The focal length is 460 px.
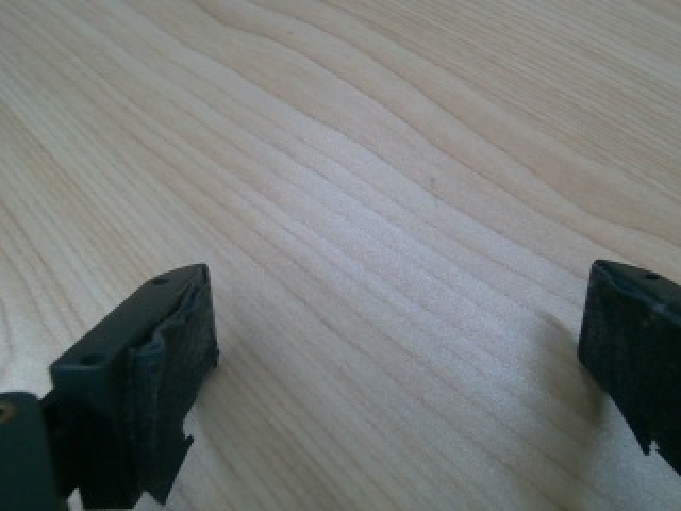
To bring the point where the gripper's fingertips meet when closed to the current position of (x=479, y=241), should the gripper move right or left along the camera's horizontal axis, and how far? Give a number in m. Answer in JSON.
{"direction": "right", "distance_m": 0.022}

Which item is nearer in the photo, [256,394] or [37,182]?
[256,394]

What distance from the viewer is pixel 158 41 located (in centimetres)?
15.4

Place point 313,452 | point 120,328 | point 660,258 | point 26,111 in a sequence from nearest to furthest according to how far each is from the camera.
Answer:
point 120,328, point 313,452, point 660,258, point 26,111

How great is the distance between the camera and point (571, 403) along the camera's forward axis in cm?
9.6

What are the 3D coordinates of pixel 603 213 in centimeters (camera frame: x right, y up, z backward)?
(7.0, 1.1, -12.0)

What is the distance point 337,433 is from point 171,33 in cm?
13.9

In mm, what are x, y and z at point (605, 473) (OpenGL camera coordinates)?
(53, -44, -90)

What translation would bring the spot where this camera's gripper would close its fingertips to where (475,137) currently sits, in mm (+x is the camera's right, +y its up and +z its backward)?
(26, 43, -21)

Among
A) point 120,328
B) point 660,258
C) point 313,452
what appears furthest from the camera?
point 660,258

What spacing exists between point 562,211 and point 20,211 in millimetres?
142

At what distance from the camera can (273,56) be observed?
0.150 metres

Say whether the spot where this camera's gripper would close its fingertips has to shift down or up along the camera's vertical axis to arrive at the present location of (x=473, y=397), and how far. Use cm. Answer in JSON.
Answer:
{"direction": "down", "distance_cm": 2.2}

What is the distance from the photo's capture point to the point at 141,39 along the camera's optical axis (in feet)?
0.508

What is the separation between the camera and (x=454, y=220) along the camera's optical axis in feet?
0.390

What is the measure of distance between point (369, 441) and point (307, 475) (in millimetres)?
14

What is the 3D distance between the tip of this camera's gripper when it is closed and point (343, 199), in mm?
28

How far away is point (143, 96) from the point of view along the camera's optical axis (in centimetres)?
14.2

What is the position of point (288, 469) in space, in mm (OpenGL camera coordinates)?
(-10, -42, -91)

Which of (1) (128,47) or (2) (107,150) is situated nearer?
(2) (107,150)

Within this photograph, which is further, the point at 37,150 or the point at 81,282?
the point at 37,150

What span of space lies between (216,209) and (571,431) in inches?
3.85

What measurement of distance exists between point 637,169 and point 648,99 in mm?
30

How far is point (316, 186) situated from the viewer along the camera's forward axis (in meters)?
0.124

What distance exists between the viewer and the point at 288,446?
9.3 centimetres

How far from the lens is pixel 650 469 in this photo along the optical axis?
90mm

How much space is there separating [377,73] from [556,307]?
0.292 ft
